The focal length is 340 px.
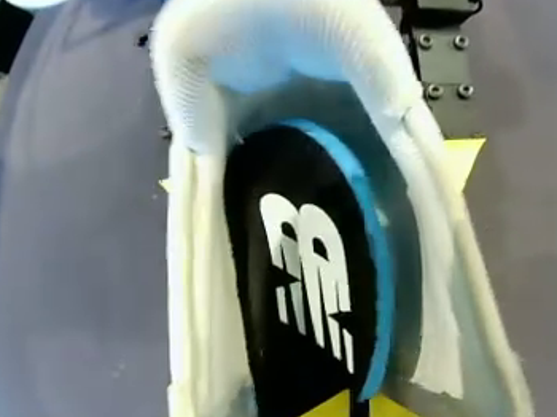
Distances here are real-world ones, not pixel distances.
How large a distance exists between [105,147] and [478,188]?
225mm

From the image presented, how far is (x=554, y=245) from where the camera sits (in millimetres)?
125

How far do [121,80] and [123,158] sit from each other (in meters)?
0.07

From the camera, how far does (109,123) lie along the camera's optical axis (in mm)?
209

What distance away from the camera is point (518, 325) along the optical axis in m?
0.12

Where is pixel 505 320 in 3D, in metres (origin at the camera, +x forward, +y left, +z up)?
(0.126, -0.107, -0.051)

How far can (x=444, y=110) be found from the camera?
0.10 metres

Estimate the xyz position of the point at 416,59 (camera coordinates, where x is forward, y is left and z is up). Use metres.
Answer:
(0.109, -0.047, 0.058)

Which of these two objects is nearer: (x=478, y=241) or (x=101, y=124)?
(x=478, y=241)

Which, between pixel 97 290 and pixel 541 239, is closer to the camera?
pixel 541 239

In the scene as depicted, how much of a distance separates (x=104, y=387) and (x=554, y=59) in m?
0.35

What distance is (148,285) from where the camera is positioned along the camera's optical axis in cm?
17.6

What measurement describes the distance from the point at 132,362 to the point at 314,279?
13.8 centimetres

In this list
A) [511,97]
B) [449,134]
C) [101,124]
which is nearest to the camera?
[449,134]

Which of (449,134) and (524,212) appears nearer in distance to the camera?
(449,134)

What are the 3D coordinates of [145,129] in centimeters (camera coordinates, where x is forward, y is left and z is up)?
(19.7, 8.5, 5.1)

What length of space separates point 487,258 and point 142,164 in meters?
0.20

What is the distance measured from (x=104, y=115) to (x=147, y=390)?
18.1 centimetres

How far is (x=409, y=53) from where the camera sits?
115 mm

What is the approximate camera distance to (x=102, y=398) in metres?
0.17

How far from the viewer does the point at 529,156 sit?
0.451ft

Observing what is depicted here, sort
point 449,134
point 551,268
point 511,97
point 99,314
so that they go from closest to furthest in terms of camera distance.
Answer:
point 449,134
point 551,268
point 511,97
point 99,314

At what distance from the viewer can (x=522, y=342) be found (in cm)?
12.1
